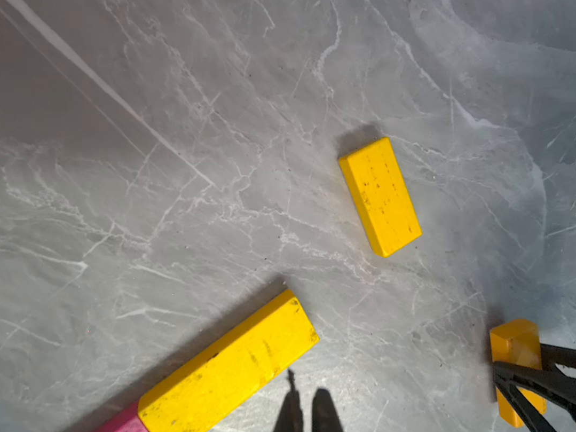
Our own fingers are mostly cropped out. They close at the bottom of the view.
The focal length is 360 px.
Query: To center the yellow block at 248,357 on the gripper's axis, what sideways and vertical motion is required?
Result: 0.032 m left and 0.061 m down
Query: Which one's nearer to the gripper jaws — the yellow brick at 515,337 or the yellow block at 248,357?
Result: the yellow block
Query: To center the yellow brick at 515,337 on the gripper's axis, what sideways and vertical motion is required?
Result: 0.136 m right and 0.093 m down
